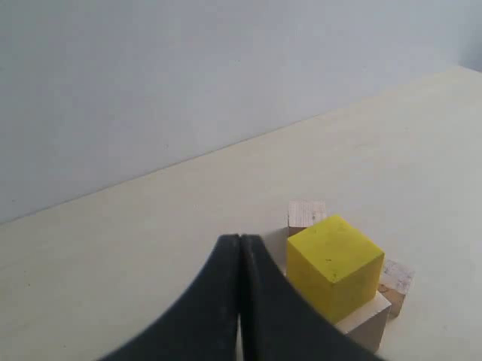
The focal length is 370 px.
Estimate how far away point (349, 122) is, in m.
0.771
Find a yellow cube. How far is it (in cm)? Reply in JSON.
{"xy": [334, 262], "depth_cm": 31.0}
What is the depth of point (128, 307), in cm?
45.0
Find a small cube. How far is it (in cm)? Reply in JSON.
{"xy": [397, 276], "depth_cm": 41.4}
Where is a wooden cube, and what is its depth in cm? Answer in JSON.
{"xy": [364, 325], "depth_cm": 33.5}
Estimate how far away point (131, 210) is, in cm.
59.2
